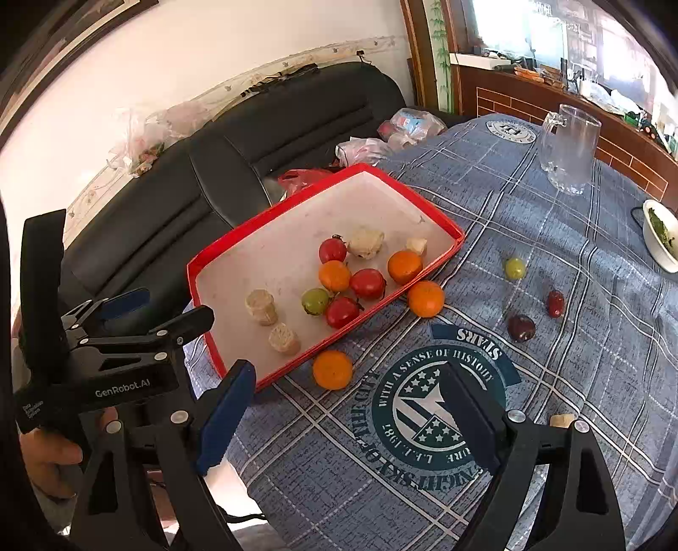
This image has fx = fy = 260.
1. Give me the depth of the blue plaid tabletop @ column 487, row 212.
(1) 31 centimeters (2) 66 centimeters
1
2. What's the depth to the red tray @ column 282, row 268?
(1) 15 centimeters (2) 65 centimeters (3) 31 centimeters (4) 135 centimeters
3
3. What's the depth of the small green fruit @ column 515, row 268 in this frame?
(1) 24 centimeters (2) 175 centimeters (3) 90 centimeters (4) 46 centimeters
1
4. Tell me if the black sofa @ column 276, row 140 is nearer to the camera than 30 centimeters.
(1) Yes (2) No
2
